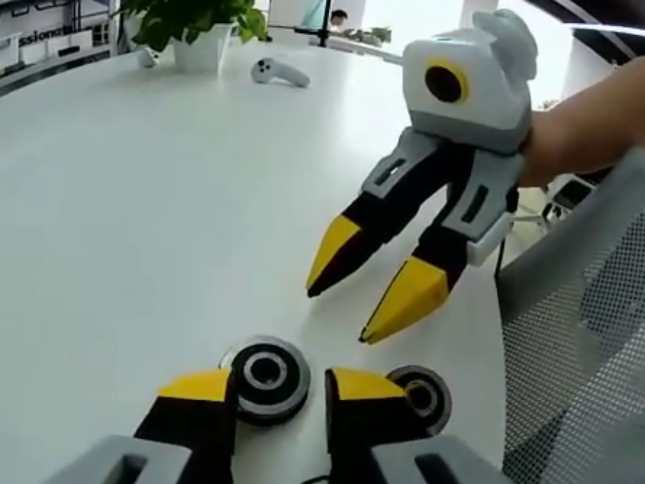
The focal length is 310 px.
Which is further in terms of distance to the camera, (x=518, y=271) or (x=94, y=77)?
(x=94, y=77)

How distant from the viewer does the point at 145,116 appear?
37.4 centimetres

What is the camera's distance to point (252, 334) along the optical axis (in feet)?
0.537

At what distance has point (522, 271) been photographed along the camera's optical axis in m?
0.232

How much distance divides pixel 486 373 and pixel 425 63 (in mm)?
192

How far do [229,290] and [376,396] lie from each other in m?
0.122

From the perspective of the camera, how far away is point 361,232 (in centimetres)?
17.3

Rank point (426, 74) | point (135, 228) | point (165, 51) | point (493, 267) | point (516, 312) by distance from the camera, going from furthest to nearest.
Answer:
point (165, 51), point (493, 267), point (516, 312), point (135, 228), point (426, 74)

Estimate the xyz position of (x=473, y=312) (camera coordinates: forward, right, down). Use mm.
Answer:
(210, 115, 54)

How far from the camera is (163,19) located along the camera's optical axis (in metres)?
0.485

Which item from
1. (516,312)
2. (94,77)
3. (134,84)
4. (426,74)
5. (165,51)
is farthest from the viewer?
(165,51)

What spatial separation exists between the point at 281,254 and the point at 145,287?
0.097 metres

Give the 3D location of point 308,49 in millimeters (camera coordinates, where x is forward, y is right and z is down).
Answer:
(1300, -53, -944)

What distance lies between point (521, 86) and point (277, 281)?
19.3 cm

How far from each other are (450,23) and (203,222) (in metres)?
5.493

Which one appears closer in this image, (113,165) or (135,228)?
(135,228)

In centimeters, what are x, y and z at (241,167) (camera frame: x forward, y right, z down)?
(30.0, -8.2, -7.6)

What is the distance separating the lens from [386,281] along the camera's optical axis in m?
0.216

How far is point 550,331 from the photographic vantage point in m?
0.184

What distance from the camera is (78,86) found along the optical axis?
49.9 centimetres

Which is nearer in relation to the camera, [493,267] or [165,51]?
[493,267]

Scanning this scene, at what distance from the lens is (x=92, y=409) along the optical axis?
0.103 meters

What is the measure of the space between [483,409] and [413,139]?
0.181 metres
